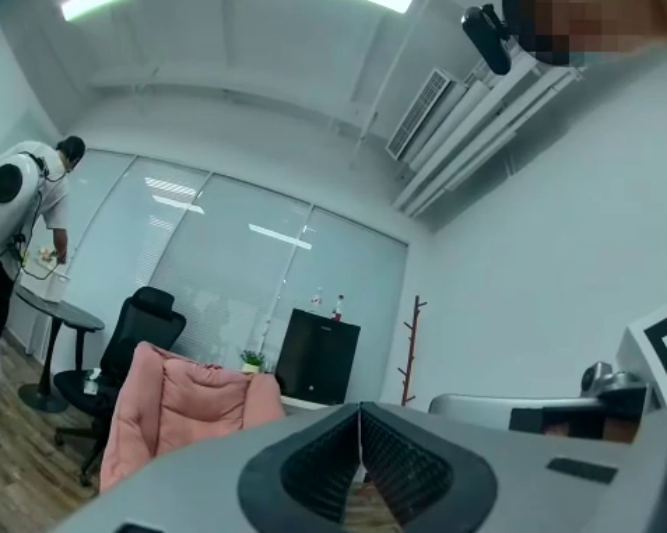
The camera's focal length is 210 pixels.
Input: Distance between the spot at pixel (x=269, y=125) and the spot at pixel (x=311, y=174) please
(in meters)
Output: 0.94
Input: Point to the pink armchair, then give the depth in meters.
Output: (x=183, y=403), 0.61 m
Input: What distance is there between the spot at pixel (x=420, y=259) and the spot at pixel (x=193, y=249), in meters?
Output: 2.17
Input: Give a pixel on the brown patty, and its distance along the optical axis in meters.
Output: Not visible
